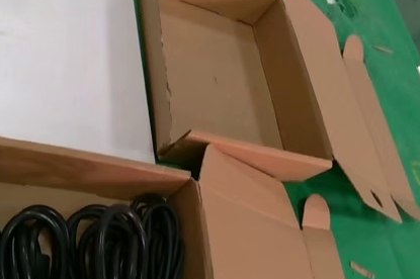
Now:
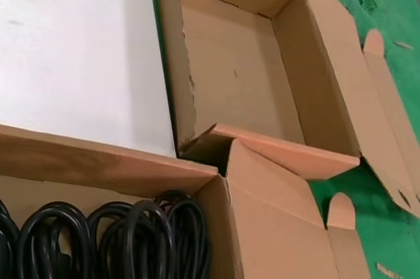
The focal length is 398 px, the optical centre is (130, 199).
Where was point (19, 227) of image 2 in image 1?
[1, 229]
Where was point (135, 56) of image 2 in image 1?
[116, 63]
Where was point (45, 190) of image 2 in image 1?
[26, 194]
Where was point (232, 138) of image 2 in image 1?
[206, 144]
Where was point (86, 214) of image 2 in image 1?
[65, 217]
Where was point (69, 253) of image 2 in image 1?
[49, 253]
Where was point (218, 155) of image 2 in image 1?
[194, 159]
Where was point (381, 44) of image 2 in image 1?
[360, 50]
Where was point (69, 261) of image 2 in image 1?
[48, 260]
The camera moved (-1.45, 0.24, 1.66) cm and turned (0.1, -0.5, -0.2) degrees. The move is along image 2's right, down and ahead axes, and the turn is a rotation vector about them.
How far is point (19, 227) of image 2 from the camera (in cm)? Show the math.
In image 1: (1, 229)
Lens distortion: small
Without the rotation = (1, 229) rotated by (-0.1, 0.5, 0.2) degrees = (5, 229)
Disparity in x = 5 - 19 = -14 px
Pixels from centre = 5 - 130 = -125 px
Depth = (focal length * move right - pixels from centre * move ahead) / disparity = (398 * (-1.45) - (-125) * 1.66) / (-14) = (-577.1 - (-207.5)) / (-14) = -369.6 / (-14) = 26.4 cm
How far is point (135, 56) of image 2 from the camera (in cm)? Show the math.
In image 1: (116, 63)
Lens distortion: small
Without the rotation = (116, 63) rotated by (-0.1, 0.5, 0.2) degrees = (120, 64)
Disparity in x = 120 - 135 = -15 px
Pixels from centre = 120 - 130 = -10 px
Depth = (focal length * move right - pixels from centre * move ahead) / disparity = (398 * (-1.45) - (-10) * 1.66) / (-15) = (-577.1 - (-16.6)) / (-15) = -560.5 / (-15) = 37.4 cm
